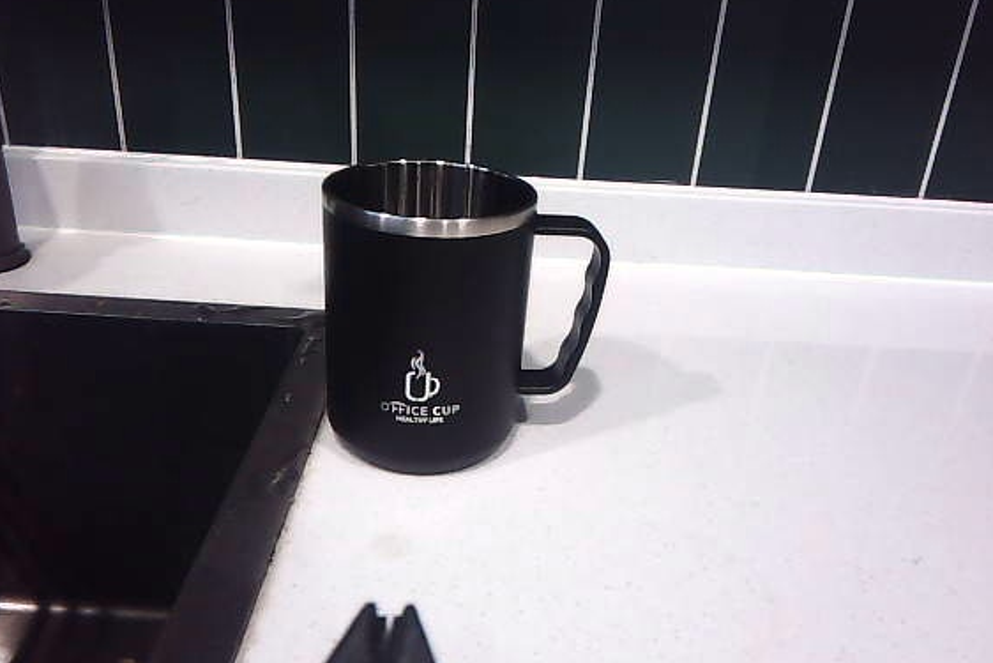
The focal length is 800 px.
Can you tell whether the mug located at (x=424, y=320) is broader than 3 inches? yes
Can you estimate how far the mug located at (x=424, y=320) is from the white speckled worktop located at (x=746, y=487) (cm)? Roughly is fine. 15 centimeters
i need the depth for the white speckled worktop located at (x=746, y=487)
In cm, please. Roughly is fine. 33 centimeters
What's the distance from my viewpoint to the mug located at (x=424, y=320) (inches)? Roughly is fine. 11 inches
